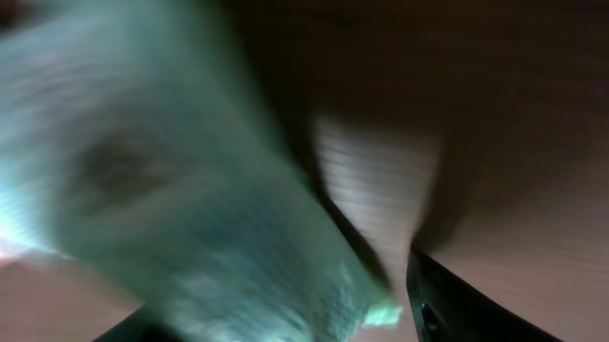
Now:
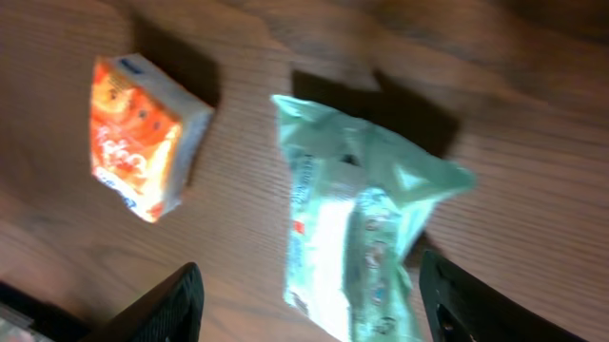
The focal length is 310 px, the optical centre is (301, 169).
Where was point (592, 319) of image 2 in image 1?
out of view
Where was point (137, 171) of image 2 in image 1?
out of view
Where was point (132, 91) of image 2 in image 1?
out of view
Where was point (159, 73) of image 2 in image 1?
out of view
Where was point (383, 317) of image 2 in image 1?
out of view
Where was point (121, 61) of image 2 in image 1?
out of view
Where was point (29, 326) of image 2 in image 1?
out of view
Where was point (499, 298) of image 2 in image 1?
on the gripper
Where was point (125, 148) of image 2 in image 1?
out of view
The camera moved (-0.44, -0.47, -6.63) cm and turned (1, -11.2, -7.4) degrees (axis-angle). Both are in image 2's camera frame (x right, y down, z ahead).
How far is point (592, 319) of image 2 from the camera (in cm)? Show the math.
Match in image 1: out of view, so can't triangulate
Depth ≈ 14.2 cm
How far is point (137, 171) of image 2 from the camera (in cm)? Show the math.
Match in image 1: out of view, so can't triangulate
Depth ≈ 14.6 cm
